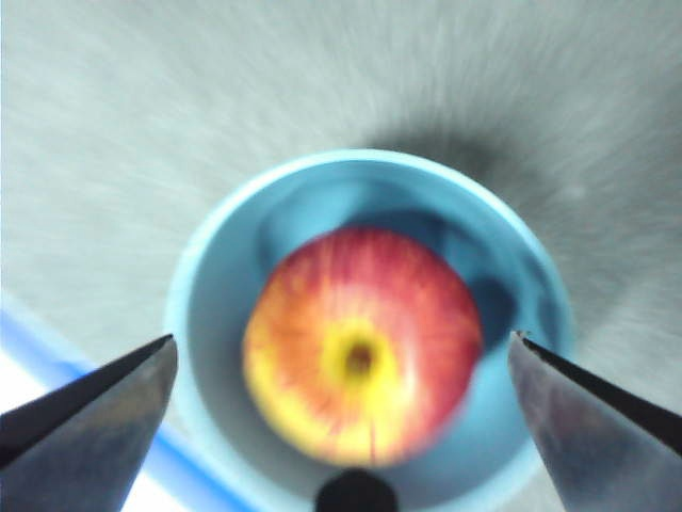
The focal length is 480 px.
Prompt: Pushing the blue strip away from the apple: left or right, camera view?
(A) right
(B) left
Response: (B) left

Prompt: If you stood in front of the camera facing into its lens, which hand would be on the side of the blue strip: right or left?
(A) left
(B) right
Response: (B) right

